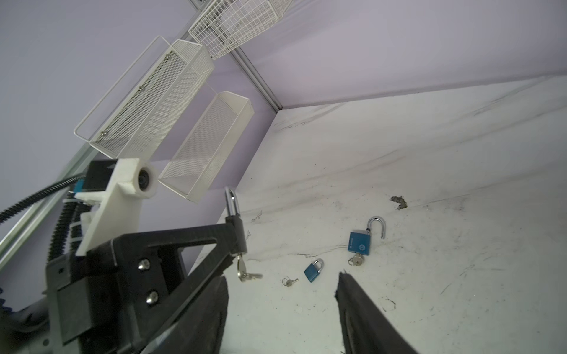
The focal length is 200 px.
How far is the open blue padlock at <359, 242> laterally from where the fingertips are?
Right 0.155 meters
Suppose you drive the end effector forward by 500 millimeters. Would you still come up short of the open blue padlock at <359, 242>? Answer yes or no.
No
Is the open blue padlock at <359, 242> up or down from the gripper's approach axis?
Down
